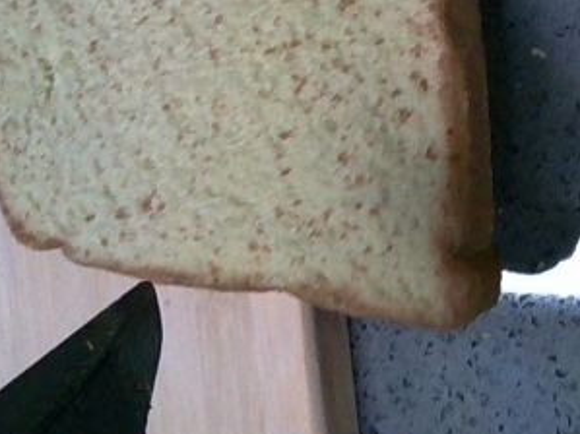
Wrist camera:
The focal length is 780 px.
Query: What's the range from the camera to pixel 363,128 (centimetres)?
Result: About 14.7 cm
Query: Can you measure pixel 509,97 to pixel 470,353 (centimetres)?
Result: About 5.6 cm
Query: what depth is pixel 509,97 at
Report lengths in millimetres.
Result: About 153 mm
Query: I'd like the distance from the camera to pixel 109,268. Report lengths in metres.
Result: About 0.194 m
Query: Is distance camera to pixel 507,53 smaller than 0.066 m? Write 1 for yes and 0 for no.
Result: 0
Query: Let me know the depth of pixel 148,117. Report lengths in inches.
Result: About 7.2 in
